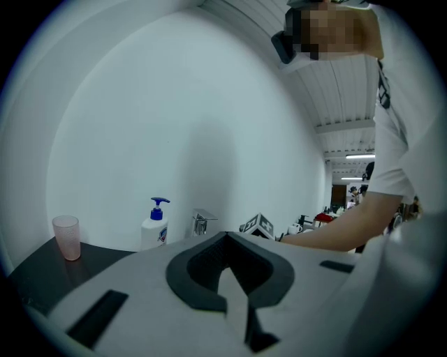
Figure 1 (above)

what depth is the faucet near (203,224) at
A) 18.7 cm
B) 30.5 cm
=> B
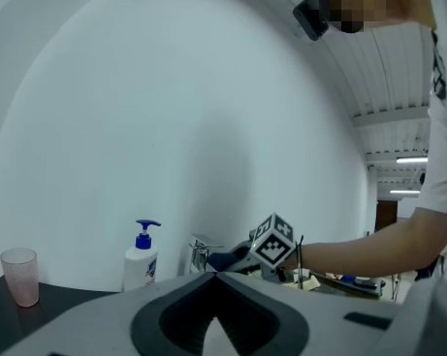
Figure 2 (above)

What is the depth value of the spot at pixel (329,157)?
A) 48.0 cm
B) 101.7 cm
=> B
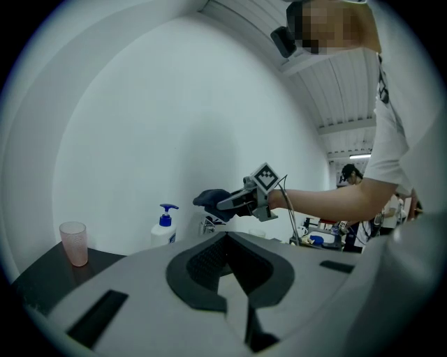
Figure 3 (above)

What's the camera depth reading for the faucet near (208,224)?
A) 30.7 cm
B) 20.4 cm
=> A
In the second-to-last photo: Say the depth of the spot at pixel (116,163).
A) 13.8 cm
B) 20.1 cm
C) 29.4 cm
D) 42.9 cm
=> C
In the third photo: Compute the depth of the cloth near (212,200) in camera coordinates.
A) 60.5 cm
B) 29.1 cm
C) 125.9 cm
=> B
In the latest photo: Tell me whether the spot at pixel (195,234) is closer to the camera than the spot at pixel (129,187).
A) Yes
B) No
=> B
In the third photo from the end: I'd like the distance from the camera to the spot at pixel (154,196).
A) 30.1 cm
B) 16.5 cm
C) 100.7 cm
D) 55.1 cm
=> A
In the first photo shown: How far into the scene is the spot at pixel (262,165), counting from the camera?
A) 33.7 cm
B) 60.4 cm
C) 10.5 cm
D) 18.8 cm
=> B
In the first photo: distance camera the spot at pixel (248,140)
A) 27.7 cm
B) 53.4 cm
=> B
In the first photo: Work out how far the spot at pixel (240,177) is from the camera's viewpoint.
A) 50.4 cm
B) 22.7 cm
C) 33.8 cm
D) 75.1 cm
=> A
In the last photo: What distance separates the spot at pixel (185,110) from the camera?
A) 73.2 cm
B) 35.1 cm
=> B
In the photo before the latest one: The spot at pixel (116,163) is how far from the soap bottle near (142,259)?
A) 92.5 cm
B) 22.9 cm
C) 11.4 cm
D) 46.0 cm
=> B
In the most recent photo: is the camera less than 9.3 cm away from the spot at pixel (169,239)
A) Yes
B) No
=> B
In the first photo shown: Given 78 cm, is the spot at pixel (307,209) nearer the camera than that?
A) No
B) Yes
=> A
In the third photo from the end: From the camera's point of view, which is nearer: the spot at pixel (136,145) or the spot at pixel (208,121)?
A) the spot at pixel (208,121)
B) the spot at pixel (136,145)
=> B
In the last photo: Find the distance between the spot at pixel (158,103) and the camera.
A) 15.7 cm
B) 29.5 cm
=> B
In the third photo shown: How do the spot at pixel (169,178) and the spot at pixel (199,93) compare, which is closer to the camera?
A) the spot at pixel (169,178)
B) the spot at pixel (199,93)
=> A
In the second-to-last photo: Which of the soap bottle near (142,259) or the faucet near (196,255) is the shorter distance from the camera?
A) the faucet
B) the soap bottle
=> B
